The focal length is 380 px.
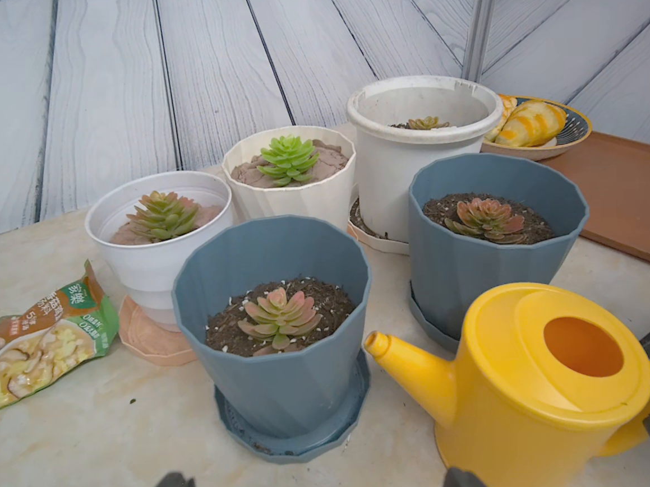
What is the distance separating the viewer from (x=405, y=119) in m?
0.52

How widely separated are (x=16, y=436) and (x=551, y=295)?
422 mm

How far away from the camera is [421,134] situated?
1.229ft

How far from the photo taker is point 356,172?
0.46m

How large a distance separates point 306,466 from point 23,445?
237 mm

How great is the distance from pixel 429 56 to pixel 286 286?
0.70m

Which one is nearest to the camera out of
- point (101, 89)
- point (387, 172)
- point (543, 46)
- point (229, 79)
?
point (387, 172)

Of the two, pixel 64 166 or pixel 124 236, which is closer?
pixel 124 236

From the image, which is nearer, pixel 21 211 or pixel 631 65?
pixel 21 211

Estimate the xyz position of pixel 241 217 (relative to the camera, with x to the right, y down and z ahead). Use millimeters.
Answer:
(-86, -23, 384)

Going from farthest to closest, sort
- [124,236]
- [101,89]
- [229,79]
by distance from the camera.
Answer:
[229,79] > [101,89] > [124,236]

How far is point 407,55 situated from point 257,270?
0.66 m

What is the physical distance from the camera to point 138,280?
1.041 feet

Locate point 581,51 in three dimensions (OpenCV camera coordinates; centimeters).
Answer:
(45.5, -31.8, 72.0)

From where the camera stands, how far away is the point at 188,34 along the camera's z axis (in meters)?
0.57

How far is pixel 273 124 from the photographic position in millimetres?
703

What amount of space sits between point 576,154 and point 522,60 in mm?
296

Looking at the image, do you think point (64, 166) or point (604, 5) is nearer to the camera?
point (64, 166)

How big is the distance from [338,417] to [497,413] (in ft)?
0.39

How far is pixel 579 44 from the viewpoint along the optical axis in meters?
0.72

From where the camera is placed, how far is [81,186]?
572mm

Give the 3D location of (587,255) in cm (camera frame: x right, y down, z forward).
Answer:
(29.9, 1.5, 44.7)

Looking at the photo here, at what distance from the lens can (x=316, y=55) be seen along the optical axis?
693 mm
